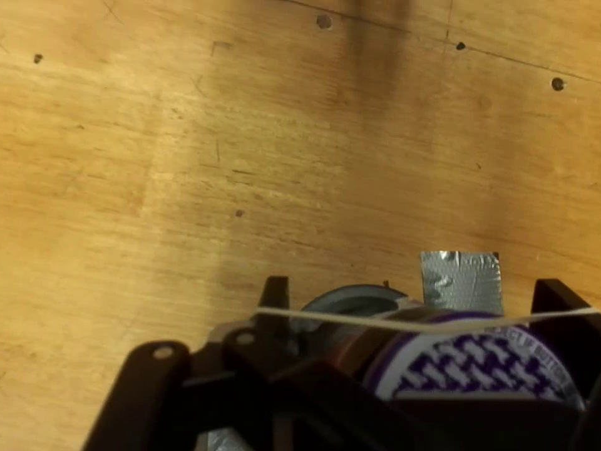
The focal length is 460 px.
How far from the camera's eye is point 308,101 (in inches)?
10.97

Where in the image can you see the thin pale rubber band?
(361,321)

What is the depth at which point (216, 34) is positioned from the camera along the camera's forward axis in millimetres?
281

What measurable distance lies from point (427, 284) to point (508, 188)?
8.1cm

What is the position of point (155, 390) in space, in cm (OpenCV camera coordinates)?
(-3.0, 3.4, 9.6)

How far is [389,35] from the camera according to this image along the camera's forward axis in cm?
29.2

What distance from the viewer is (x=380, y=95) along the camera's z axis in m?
0.284

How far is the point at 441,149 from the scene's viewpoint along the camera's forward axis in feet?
0.919

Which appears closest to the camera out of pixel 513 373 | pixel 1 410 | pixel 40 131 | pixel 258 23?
pixel 513 373

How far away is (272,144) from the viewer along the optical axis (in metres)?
0.272

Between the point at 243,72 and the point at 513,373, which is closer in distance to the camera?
the point at 513,373

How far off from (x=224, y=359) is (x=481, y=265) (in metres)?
0.199

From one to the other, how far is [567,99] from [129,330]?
0.994 ft

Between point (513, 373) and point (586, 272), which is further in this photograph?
point (586, 272)

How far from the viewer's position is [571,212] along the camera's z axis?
280 millimetres

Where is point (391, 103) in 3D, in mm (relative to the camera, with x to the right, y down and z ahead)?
(57, -76, 283)

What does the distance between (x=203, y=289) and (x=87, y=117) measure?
0.117m

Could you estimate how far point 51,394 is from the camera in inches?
9.33
